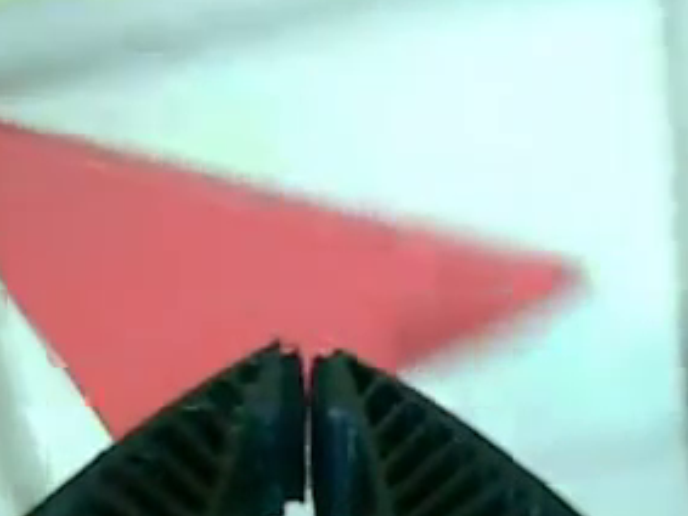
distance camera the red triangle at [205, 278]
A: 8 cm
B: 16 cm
B
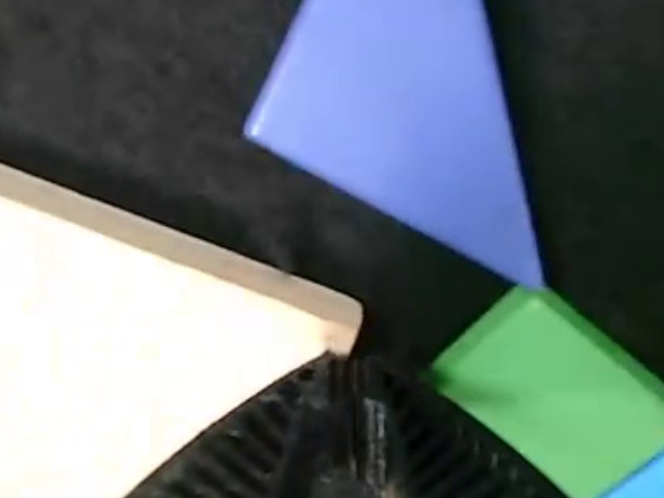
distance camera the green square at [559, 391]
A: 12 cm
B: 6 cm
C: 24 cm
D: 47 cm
A
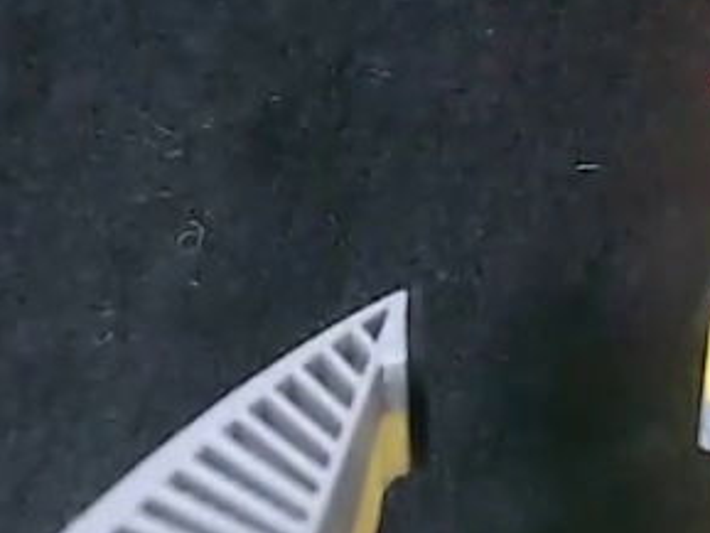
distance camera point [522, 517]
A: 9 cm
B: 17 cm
B
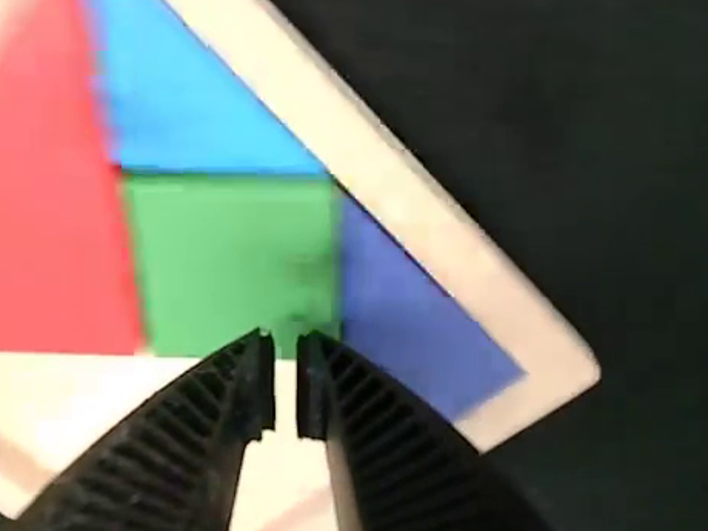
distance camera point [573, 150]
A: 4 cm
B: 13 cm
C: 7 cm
B
